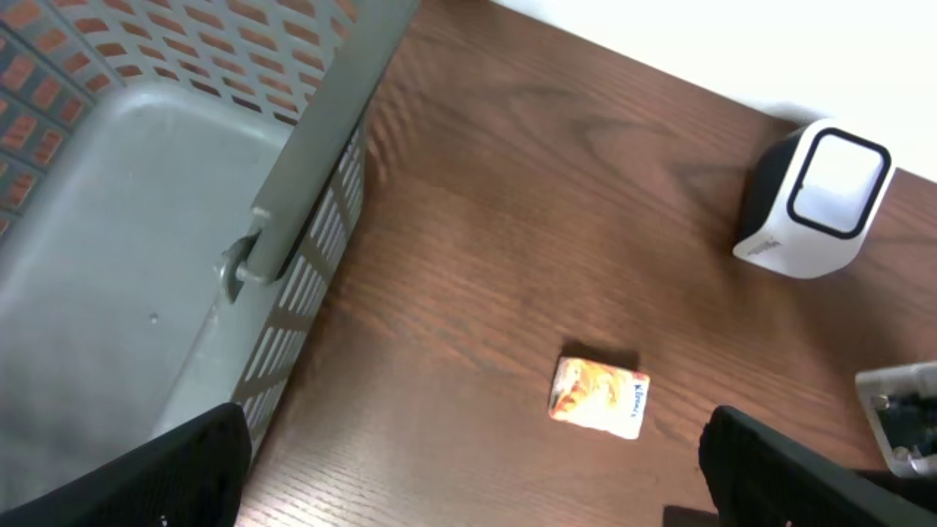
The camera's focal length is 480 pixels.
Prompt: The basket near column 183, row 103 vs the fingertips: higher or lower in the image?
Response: Higher.

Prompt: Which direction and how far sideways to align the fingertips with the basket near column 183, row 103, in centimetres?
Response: Left 25.0 cm.

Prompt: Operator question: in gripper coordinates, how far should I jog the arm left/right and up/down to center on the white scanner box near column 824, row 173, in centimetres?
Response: Right 30.1 cm and down 3.5 cm.

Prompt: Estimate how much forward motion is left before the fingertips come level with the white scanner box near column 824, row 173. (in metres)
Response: 0.326 m.

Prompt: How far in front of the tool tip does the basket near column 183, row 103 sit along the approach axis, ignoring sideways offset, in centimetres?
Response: 35.6 cm.

